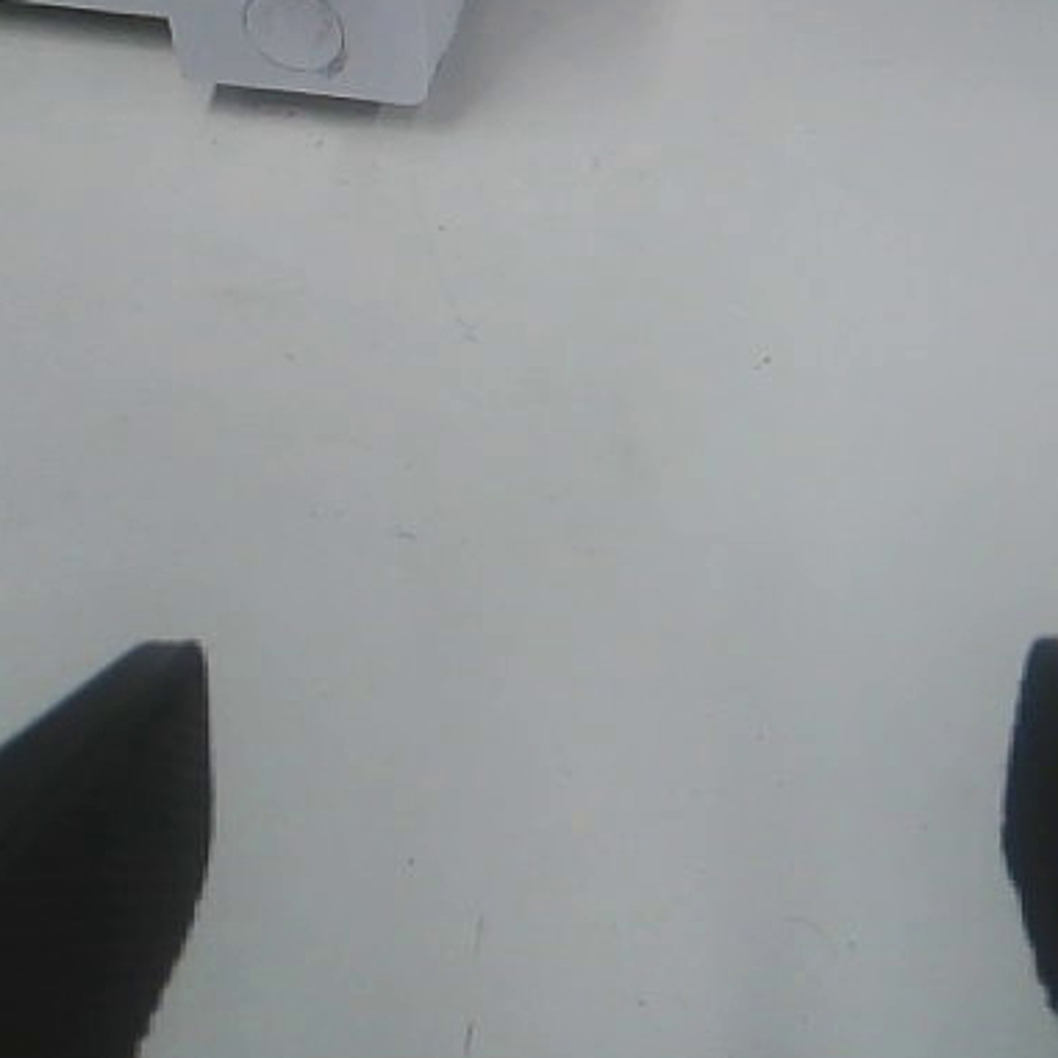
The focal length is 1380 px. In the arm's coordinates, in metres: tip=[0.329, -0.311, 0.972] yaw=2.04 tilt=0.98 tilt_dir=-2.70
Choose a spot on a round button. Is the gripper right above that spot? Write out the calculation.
Round button: pixel (292, 23)
Spot straight below the gripper: below the image
Gap right in the image ≈ -0.097 m
Gap up in the image ≈ 0.346 m
Image right, in the arm's axes = (cos(yaw), sin(yaw)) = (cos(2.04), sin(2.04)) = (-0.452, 0.892)
Image up, in the arm's axes = (-sin(yaw), cos(yaw)) = (-0.892, -0.452)
Move = gap right × image right + gap up × image up = -0.097 × (-0.452, 0.892) + 0.346 × (-0.892, -0.452) = (-0.265, -0.243) m
Goal = tip + move = (0.329, -0.311) + (-0.265, -0.243) = (0.064, -0.554) m
Distance to move = √((-0.265)² + (-0.243)²) = 0.360 m
Lined up (within 0.02 m)? 0.360 ≥ 0.02, so no
